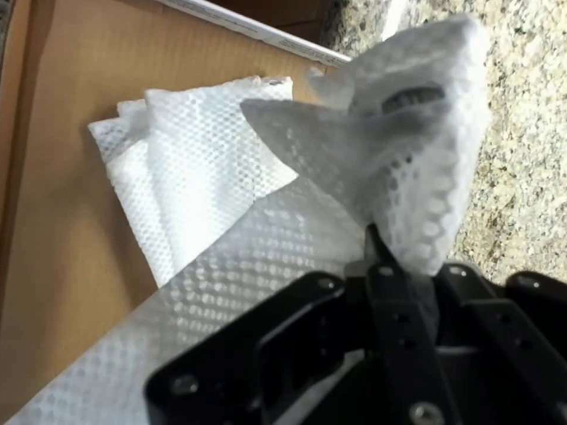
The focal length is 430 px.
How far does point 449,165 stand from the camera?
11.7 cm

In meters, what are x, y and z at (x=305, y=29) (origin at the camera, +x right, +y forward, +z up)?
(0.021, 0.411, 0.174)

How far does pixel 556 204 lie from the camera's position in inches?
25.30

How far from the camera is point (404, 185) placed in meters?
0.126

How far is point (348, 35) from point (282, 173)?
0.511 ft

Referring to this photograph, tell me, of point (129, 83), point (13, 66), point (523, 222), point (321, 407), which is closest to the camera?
point (321, 407)

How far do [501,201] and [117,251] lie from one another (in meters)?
0.491

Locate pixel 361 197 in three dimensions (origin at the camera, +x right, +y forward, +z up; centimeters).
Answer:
(2.7, 14.5, 0.5)

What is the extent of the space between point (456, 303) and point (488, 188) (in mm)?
513

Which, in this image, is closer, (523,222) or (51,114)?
(51,114)

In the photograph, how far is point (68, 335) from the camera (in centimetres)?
39.2

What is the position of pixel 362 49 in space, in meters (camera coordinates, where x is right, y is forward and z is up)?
(0.079, 0.427, 0.163)

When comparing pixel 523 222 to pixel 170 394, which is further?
pixel 523 222

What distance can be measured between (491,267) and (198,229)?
45.1 cm

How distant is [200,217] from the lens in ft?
1.243

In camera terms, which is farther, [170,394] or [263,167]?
[263,167]

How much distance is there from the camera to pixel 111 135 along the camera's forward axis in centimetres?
34.1

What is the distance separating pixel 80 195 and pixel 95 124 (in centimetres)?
5.9

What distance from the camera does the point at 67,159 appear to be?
35.0cm

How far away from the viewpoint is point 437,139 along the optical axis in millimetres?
117

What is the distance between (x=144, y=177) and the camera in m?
0.352

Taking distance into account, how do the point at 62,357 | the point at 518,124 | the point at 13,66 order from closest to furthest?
the point at 13,66 < the point at 62,357 < the point at 518,124
